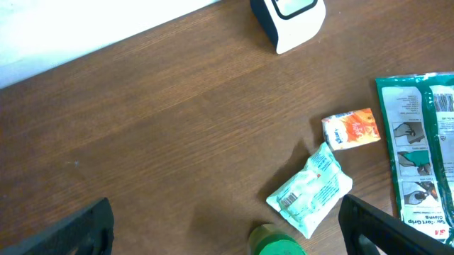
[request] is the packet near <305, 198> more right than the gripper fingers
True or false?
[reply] True.
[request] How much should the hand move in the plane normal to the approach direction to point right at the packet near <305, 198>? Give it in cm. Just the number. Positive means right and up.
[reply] 11.5, -17.1
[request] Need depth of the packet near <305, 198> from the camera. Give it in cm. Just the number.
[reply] 34.0
